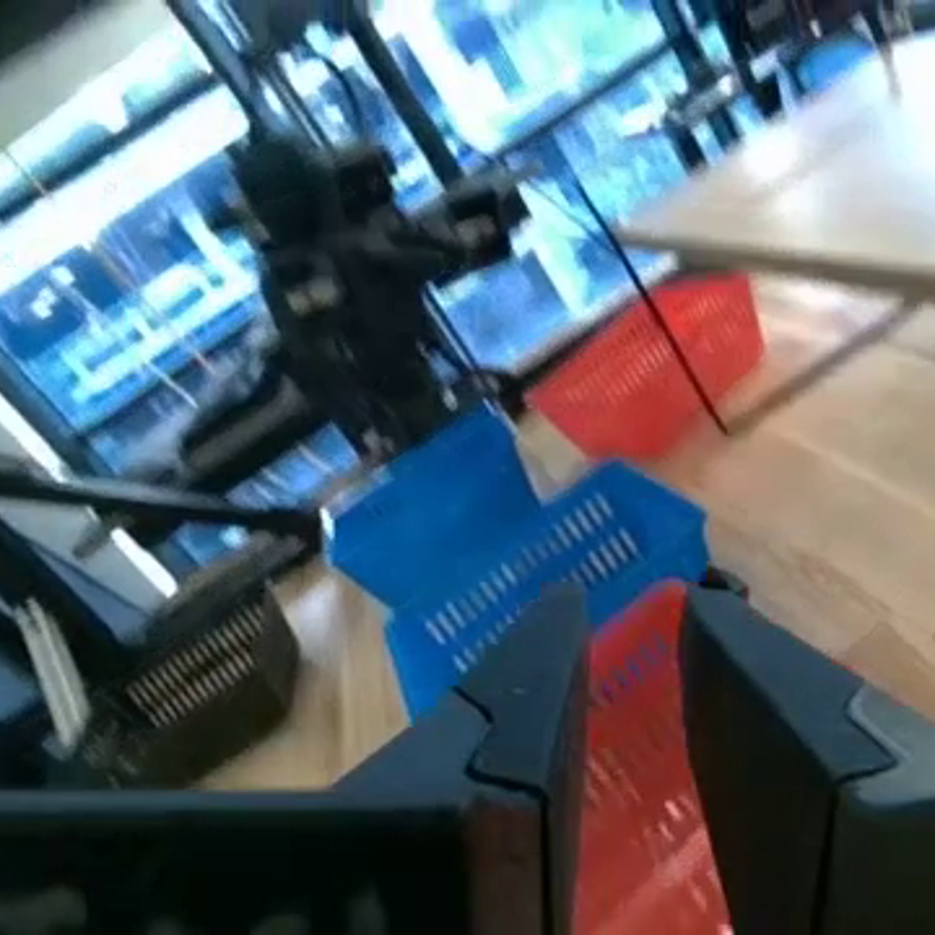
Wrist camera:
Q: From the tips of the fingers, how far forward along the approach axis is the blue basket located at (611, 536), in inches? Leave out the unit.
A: 12.8
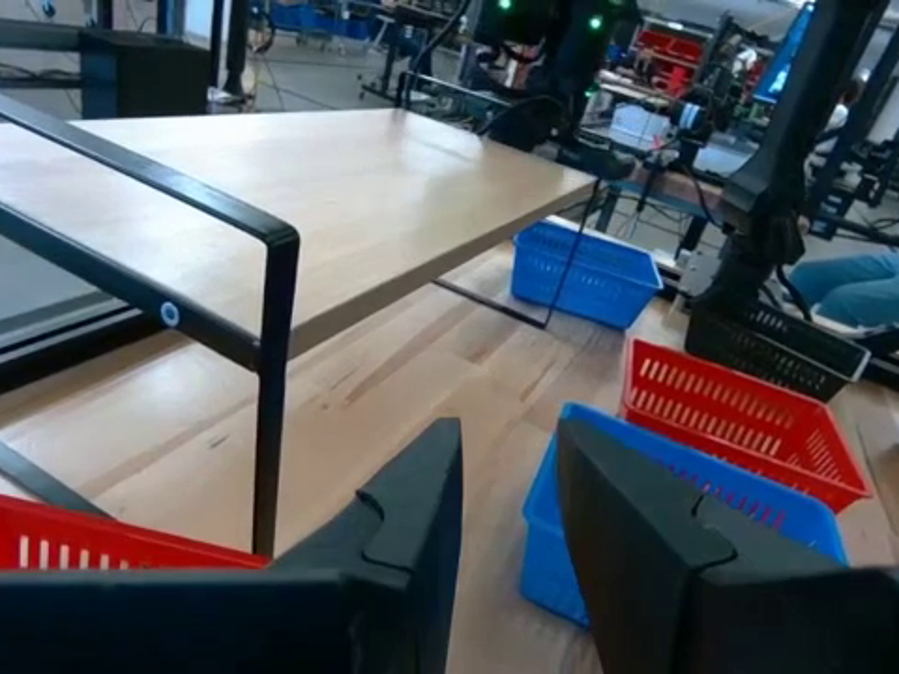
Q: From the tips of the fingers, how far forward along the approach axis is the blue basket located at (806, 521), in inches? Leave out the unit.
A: 7.1
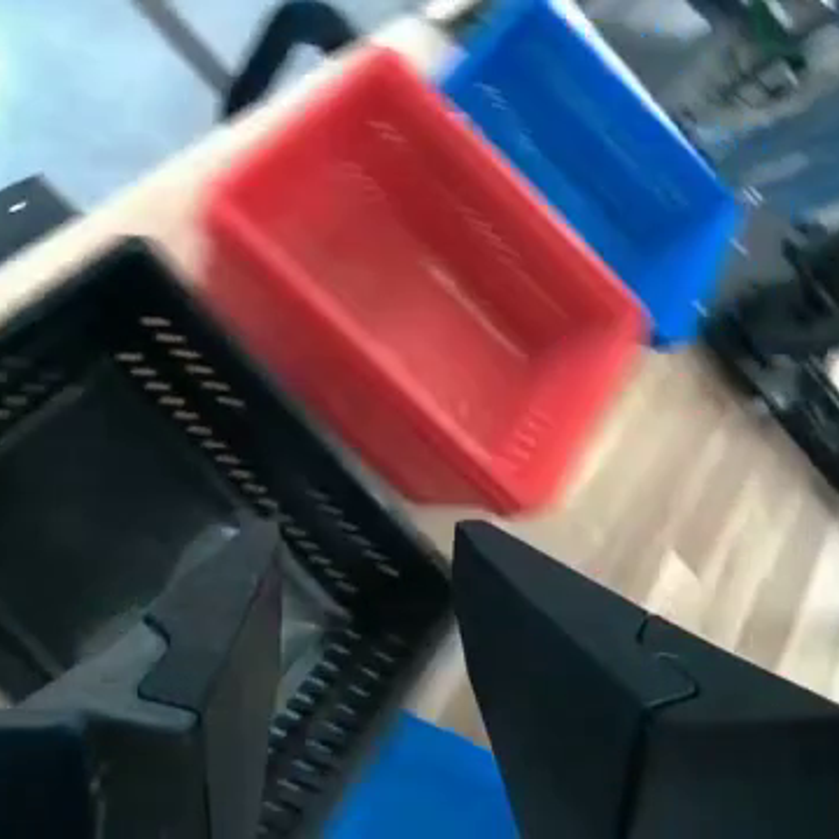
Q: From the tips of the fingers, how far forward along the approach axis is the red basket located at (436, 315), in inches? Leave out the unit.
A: 9.7
